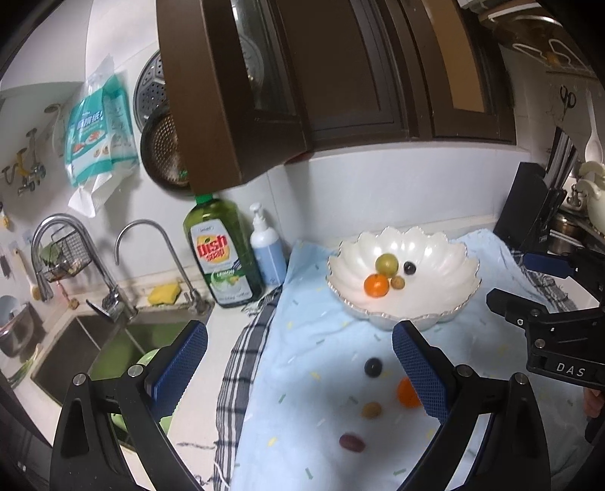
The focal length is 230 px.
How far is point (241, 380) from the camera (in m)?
0.308
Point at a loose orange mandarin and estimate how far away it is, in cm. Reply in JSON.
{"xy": [407, 393], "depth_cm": 21.4}
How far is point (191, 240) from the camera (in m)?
0.397
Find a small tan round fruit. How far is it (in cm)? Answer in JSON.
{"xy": [371, 410], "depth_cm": 22.0}
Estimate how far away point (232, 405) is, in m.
0.272
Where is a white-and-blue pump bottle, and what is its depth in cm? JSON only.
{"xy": [267, 251], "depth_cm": 45.6}
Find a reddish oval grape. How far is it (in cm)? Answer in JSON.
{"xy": [352, 442], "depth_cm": 19.2}
